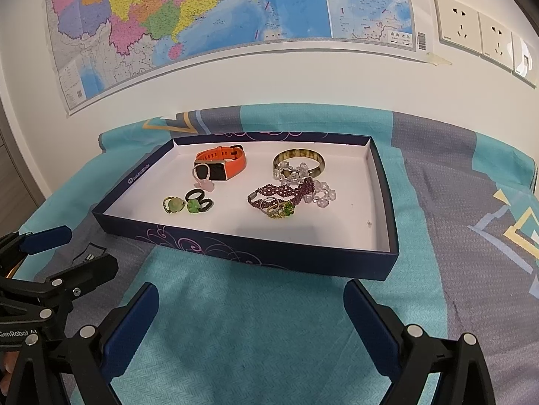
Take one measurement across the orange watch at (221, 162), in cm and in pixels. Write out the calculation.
Physical size ≈ 6.2 cm
Edge pixels: (194, 165), (246, 161)
Apparent size = sqrt((246 - 194)^2 + (165 - 161)^2) = 52 px
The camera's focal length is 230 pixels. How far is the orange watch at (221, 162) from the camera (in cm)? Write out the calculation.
Depth = focal length * physical size / apparent size = 230 * 6.2 / 52 = 27.4 cm
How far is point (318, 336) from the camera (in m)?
0.124
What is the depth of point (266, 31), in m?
0.266
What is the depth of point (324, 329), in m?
0.126
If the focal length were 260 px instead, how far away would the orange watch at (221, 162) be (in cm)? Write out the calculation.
Depth = focal length * physical size / apparent size = 260 * 6.2 / 52 = 31.0 cm
